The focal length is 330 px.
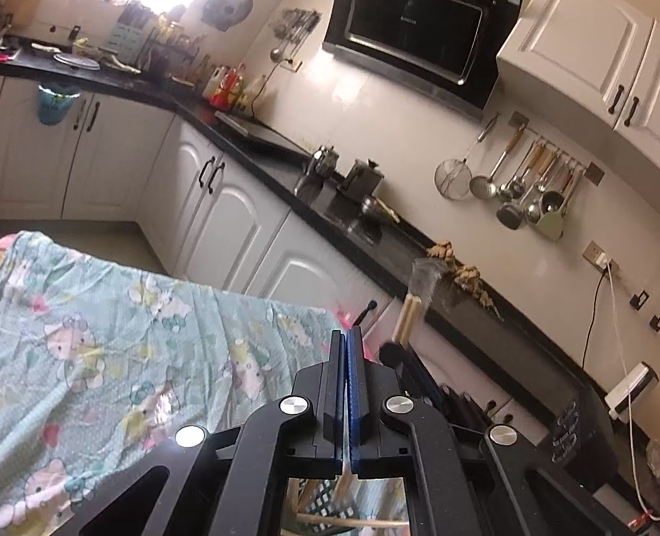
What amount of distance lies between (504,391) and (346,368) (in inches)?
28.51

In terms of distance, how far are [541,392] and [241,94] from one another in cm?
187.2

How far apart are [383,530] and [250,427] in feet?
1.47

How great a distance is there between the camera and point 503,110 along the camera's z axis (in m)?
1.08

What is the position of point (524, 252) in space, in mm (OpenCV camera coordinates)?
(735, -56, 1093)

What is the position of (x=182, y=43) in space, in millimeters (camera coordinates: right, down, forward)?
(-822, -1223, 1364)

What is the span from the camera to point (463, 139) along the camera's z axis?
46.44 inches

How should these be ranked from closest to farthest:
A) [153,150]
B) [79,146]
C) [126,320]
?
[126,320], [79,146], [153,150]

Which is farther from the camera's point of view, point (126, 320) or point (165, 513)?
point (126, 320)

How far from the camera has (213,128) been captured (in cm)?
109.7

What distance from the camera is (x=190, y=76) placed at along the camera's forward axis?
152.1 cm

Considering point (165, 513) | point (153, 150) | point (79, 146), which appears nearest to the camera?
point (165, 513)

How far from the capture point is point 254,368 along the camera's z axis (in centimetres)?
51.6

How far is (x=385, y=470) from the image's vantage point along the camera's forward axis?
68mm

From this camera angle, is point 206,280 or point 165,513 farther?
point 206,280

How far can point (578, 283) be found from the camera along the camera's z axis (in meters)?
0.98

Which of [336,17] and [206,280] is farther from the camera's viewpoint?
[336,17]

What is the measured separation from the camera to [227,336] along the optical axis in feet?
1.80

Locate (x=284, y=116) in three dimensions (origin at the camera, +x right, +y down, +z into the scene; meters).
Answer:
(-0.249, -0.809, 1.625)

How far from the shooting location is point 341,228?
0.85m

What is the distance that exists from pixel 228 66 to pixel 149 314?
1655mm

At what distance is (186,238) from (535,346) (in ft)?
4.55

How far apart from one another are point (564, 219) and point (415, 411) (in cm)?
127.6
